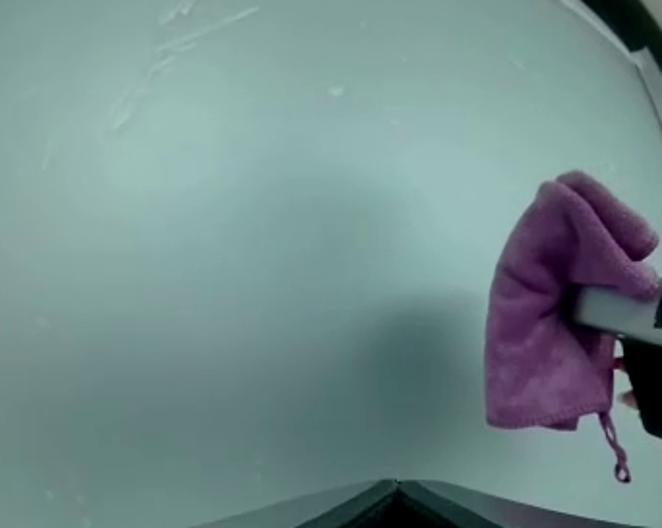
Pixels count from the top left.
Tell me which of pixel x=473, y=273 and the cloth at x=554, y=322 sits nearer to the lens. cloth at x=554, y=322
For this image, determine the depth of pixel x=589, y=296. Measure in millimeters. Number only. 108
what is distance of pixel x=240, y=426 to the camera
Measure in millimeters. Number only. 146
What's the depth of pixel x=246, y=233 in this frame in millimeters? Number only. 177
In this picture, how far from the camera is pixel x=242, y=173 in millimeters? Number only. 188
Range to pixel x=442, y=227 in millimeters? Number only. 200
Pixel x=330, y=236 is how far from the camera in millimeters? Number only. 184
